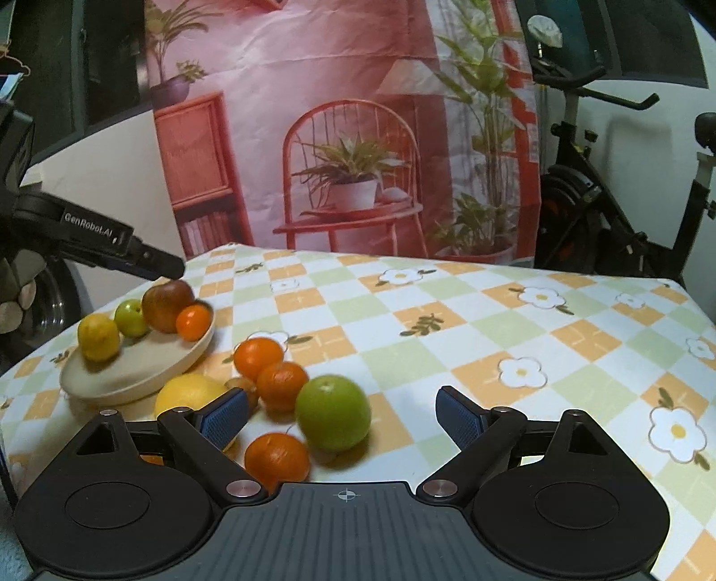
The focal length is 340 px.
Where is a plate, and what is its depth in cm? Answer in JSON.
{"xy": [145, 364], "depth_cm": 30.4}
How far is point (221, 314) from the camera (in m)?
0.395
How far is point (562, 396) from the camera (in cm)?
19.5
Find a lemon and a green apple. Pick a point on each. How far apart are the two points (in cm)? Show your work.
Lemon: pixel (98, 334), depth ≈ 29.4 cm
Green apple: pixel (331, 406), depth ≈ 17.7 cm
Offset across the image ≈ 26.3 cm
Depth offset = 29.4 - 17.7 = 11.7 cm
Straight-line distance = √(offset across the image² + depth offset²) = √(26.3² + 11.7²) = 28.8 cm
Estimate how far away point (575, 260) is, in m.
1.053
